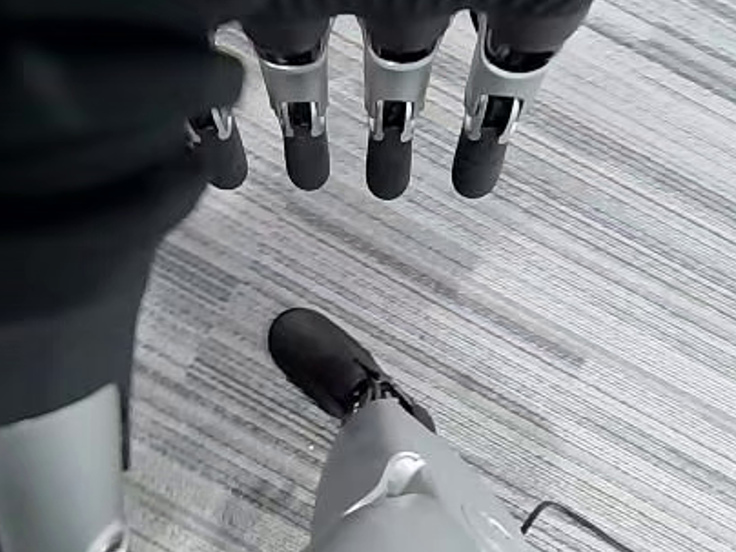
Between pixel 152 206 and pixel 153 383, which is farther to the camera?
pixel 153 383

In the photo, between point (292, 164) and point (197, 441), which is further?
point (197, 441)

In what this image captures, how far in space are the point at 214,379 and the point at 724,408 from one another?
0.492 meters

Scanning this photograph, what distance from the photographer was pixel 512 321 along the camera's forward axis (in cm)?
56.9

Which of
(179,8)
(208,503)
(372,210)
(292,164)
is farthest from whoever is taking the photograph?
(372,210)

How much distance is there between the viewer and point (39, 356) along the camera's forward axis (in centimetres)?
5.8

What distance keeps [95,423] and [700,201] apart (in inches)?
26.11

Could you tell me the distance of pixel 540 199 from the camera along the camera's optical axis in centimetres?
59.9

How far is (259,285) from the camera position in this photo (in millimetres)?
555

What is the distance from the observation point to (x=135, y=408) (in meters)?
0.520

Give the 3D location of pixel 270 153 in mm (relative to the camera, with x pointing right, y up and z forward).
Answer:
(-99, 122, 587)

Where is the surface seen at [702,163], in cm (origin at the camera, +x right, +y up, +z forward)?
(34.3, 11.4, 61.9)

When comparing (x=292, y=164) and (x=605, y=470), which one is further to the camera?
(x=605, y=470)

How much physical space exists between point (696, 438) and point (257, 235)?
1.533 feet

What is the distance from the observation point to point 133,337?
71 mm

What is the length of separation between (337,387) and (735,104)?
510mm

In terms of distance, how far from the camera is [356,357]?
1.699ft

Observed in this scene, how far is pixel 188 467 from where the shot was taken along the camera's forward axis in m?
0.511

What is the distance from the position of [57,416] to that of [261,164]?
0.540m

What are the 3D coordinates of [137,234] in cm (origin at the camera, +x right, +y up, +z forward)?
(-2.5, 0.4, 6.1)

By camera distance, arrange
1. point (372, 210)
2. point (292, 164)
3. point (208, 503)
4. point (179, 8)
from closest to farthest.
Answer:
point (179, 8) → point (292, 164) → point (208, 503) → point (372, 210)

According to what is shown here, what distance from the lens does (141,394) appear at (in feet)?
1.716

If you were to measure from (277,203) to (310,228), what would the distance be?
4.2cm
